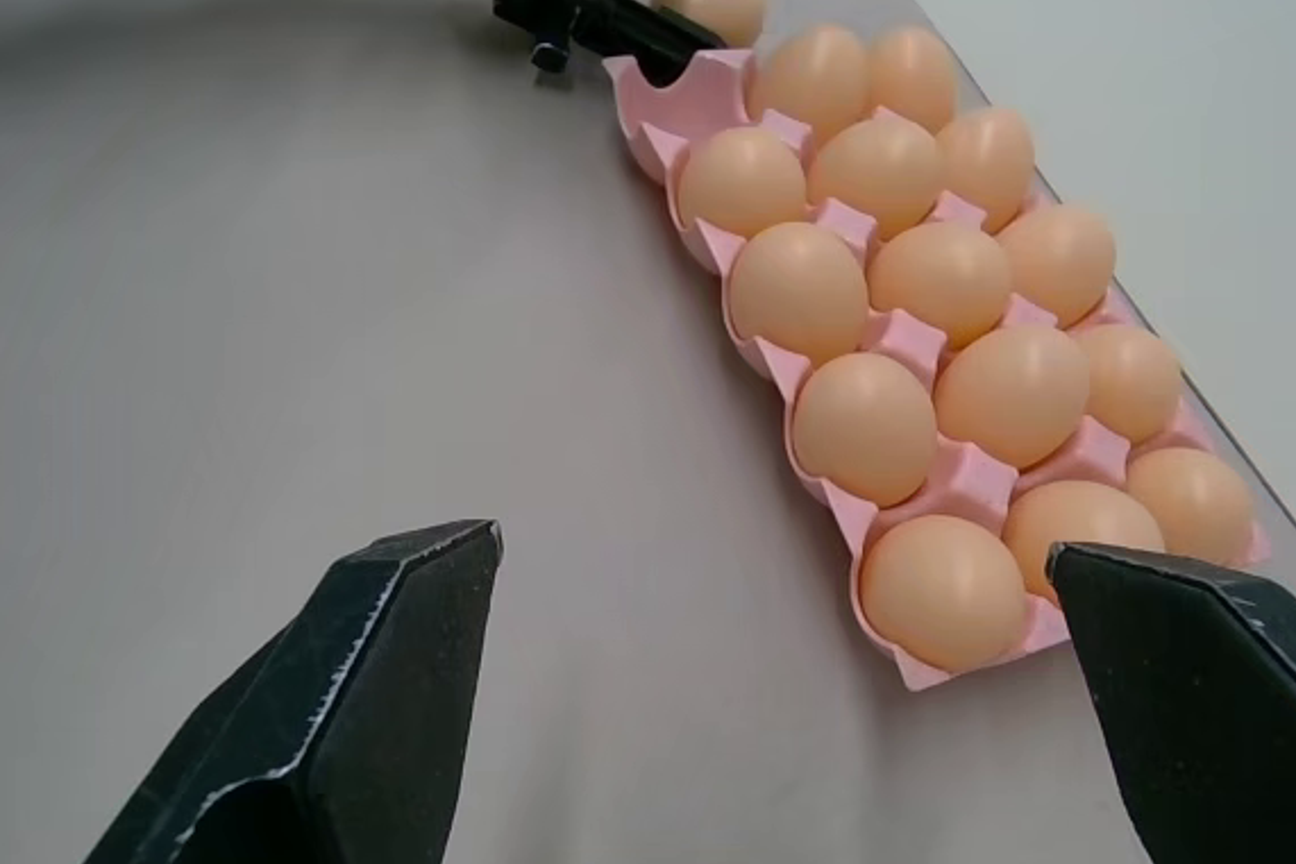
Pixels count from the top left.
Is the egg too wide to be grasped by fingers that can open only to 6 centimeters? Yes or no?
No

In camera-relative terms, what left/right, up/down and forward/back movement carries the egg at pixel <940, 588> to the position of the pink tray at pixel <970, 486>? (Unit: centimeters)
Right 1.4 centimeters, up 2.5 centimeters, forward 2.4 centimeters

